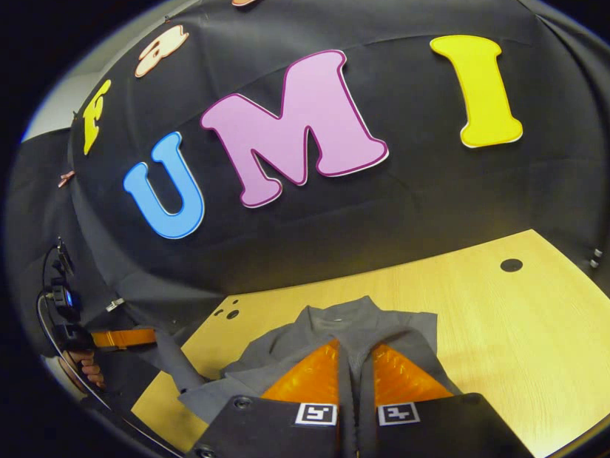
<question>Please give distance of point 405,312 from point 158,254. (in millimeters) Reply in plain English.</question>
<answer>From point 405,312 to point 158,254 it is 827mm.</answer>
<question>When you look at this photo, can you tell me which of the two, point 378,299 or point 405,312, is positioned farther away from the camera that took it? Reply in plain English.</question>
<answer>When point 378,299 and point 405,312 are compared by camera distance, the farther is point 378,299.</answer>
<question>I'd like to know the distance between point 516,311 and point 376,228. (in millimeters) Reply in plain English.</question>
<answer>The distance separating point 516,311 and point 376,228 is roughly 368mm.</answer>
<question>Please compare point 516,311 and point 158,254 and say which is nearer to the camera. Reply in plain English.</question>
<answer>Comparing point 516,311 with point 158,254, the nearer to the camera is point 516,311.</answer>
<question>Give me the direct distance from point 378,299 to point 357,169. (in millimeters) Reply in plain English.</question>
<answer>In the real scene, point 378,299 and point 357,169 are separated by 333mm, point to point.</answer>
